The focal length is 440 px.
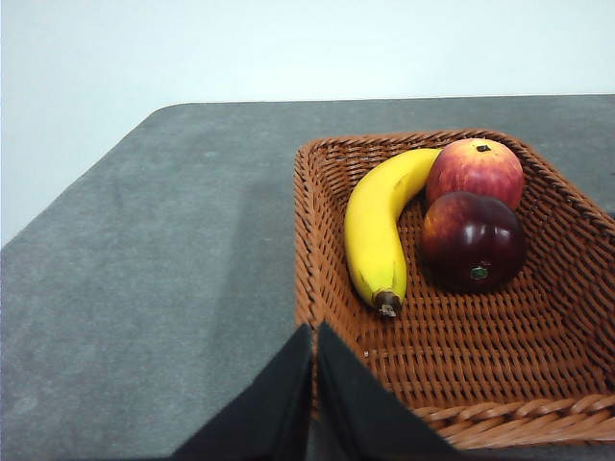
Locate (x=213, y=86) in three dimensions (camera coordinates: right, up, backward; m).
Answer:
(-0.157, 0.225, -0.681)

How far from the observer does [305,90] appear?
682 mm

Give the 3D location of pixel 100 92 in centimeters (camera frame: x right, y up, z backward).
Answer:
(-33.6, 21.8, -68.9)

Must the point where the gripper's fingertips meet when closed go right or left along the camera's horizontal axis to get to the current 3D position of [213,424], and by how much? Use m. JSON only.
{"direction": "left", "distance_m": 0.018}

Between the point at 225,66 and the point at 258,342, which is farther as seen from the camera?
the point at 225,66

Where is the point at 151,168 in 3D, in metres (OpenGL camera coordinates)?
(-0.185, 0.071, -0.496)

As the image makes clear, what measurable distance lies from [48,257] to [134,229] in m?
0.069

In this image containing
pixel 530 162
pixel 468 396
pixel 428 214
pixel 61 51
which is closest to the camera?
pixel 468 396

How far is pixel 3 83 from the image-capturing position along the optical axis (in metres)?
0.674

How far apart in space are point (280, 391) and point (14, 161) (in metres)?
0.845

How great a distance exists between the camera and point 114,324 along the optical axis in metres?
0.291

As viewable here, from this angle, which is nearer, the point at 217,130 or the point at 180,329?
the point at 180,329

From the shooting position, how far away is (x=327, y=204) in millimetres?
347

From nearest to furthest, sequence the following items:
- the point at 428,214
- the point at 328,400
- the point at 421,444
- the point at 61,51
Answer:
1. the point at 421,444
2. the point at 328,400
3. the point at 428,214
4. the point at 61,51

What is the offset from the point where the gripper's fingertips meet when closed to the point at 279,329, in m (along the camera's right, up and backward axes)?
(-0.024, -0.034, -0.159)

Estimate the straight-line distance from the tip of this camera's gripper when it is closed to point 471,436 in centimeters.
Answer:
8.1

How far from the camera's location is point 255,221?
0.395 meters

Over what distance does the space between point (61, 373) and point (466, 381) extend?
233mm

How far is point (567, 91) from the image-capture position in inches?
27.03

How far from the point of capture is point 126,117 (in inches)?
27.82

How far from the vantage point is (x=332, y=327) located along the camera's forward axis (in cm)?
22.5

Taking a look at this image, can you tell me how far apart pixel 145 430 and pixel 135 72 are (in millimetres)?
596

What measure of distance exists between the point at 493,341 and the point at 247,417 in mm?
221

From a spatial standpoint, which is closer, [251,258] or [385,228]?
[385,228]

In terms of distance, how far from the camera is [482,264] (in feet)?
0.893

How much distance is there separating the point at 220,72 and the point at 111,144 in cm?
22.5

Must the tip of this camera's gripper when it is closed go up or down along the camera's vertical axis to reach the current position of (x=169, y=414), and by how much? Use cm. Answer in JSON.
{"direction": "down", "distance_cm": 6.8}
